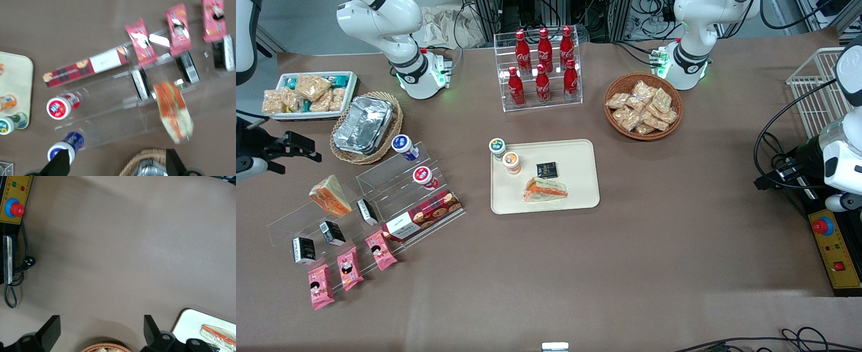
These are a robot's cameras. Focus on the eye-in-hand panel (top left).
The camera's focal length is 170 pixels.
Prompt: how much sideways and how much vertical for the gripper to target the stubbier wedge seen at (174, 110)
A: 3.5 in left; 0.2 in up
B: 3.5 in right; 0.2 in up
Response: B

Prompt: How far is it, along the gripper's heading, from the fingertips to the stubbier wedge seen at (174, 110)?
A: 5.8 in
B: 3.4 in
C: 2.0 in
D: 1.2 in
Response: A

